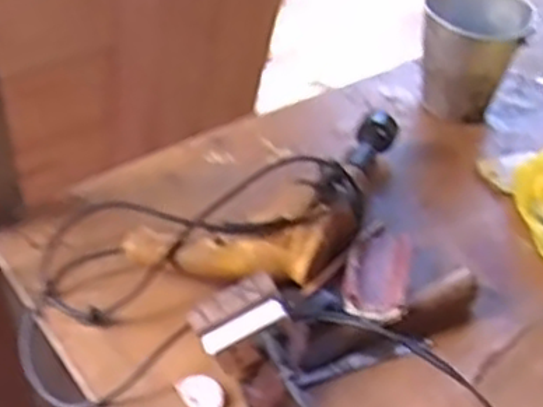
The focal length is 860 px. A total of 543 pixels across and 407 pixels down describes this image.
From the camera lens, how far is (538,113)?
1173 millimetres

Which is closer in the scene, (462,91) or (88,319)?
(88,319)

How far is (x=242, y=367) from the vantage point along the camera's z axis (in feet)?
2.672

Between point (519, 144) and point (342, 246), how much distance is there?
34.7 centimetres

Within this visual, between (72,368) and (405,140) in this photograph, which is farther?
(405,140)

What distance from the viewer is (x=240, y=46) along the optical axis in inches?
63.26

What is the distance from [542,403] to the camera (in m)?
0.819

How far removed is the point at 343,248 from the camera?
36.14 inches

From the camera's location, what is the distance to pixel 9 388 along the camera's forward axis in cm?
103.1

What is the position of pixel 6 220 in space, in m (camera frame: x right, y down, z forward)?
(-0.297, 0.019, 1.001)

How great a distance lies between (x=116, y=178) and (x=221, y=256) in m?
0.207

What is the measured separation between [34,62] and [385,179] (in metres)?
0.703

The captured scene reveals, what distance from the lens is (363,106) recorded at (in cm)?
115.0

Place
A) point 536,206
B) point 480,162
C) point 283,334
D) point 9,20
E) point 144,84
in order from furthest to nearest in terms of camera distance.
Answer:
point 144,84 → point 9,20 → point 480,162 → point 536,206 → point 283,334

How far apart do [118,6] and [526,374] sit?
2.905 ft

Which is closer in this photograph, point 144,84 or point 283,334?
point 283,334

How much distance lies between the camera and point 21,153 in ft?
5.249

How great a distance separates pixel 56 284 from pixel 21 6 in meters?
0.609

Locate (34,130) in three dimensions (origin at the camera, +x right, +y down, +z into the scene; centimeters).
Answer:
(-41.8, -12.9, 156.5)

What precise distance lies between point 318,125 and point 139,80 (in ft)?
1.664

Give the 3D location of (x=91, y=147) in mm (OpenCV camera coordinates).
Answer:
(-328, -103, 1611)

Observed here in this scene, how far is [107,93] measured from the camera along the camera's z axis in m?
1.539

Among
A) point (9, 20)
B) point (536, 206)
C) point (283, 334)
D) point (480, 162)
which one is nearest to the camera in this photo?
point (283, 334)
